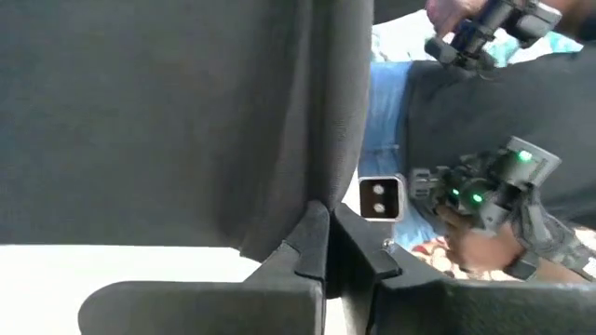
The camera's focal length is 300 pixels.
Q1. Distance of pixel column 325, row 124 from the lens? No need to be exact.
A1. approximately 13 cm

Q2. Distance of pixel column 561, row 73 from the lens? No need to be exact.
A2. approximately 54 cm

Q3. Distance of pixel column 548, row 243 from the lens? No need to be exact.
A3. approximately 42 cm

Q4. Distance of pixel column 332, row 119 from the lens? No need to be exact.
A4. approximately 13 cm

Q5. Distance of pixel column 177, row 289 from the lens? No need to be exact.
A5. approximately 4 cm

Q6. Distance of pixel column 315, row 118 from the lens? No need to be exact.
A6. approximately 14 cm

